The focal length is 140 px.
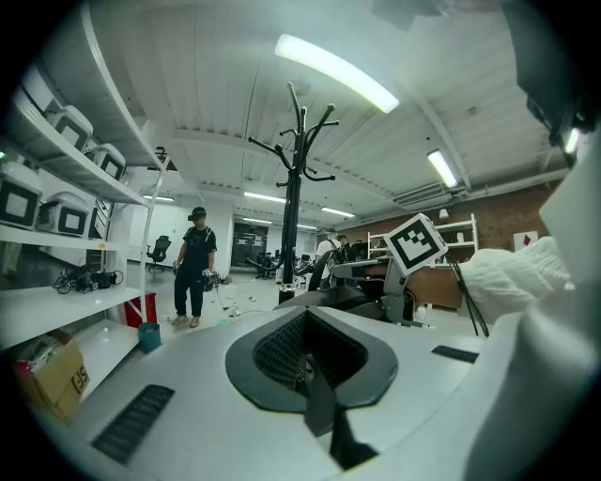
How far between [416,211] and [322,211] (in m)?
2.966

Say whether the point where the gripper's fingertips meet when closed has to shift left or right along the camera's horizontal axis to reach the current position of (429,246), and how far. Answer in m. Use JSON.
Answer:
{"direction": "right", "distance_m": 0.155}

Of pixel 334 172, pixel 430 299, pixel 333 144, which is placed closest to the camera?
pixel 430 299

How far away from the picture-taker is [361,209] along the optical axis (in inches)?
177.95

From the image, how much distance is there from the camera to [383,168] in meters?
2.408

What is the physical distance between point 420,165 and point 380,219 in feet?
7.752

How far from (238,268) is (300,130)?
5.614m

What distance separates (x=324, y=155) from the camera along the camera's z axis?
7.603 feet

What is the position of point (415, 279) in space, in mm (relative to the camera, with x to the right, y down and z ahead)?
(166, 58, 174)

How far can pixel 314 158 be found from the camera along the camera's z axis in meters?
2.414

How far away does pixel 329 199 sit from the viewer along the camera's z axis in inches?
163.67

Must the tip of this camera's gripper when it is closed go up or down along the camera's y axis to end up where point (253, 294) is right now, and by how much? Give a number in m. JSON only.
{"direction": "down", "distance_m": 1.357}

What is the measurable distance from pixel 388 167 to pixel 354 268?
3025mm

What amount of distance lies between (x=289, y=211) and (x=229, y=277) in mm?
5094

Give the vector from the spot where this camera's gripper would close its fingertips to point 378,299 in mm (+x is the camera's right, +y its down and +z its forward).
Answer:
(122, 48, 107)

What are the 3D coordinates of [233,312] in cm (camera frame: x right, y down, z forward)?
(-127.5, 132.2, 228.8)

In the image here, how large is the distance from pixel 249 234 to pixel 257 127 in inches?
158.74

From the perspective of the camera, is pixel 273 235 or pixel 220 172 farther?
pixel 273 235

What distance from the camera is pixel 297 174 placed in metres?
0.450

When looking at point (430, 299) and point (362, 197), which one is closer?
point (430, 299)

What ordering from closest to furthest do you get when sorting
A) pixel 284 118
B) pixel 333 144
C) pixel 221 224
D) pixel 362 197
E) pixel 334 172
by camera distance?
1. pixel 284 118
2. pixel 333 144
3. pixel 334 172
4. pixel 362 197
5. pixel 221 224

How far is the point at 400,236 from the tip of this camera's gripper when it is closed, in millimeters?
156

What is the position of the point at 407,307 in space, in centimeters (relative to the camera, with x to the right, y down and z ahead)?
(15.8, 10.2, 17.5)

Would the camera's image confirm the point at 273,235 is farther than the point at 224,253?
Yes

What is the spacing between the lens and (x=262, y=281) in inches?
197.56

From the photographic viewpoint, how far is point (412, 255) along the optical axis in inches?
6.31

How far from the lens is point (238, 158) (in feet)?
7.981
